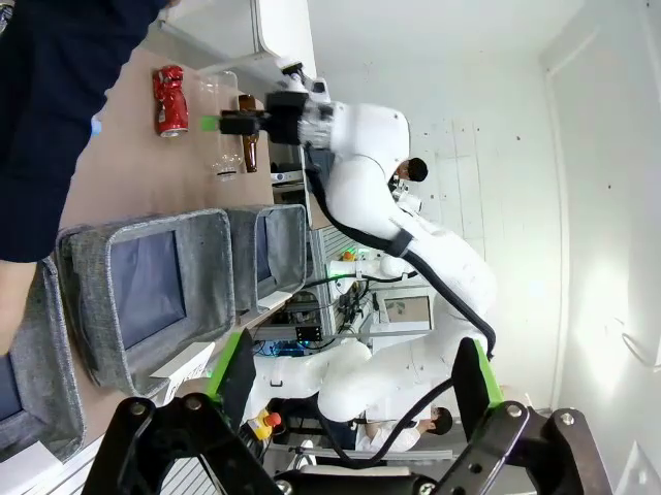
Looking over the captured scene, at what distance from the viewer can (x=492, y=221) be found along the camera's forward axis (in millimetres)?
2903

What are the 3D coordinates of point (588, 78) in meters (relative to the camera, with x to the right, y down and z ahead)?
(1.751, -1.184, 1.919)

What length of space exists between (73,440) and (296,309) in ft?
6.006

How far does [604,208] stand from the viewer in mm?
2068

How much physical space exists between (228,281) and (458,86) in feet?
9.339

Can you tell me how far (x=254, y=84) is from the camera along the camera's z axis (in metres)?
2.726

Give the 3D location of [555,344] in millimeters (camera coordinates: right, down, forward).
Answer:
(2016, 826, 2879)

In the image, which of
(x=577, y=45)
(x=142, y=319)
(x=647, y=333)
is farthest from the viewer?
(x=577, y=45)

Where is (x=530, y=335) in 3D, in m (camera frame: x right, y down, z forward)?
(1.772, 0.734, 2.947)

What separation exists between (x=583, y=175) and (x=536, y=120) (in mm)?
644

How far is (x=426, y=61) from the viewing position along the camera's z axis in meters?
2.765

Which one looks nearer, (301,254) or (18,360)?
(18,360)

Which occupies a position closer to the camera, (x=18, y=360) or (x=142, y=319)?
(x=18, y=360)

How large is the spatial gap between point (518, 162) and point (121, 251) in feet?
9.851

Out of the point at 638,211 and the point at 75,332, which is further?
the point at 638,211

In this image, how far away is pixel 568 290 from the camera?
275.5 cm

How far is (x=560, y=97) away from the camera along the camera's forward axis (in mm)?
2380

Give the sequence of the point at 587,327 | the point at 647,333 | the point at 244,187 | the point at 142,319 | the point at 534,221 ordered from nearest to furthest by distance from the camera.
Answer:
the point at 142,319 → the point at 244,187 → the point at 647,333 → the point at 587,327 → the point at 534,221

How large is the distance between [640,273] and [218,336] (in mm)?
2334

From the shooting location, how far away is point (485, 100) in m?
2.725

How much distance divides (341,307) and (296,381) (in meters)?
1.172

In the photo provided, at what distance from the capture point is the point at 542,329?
290.0 centimetres

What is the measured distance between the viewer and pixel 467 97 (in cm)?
277.1
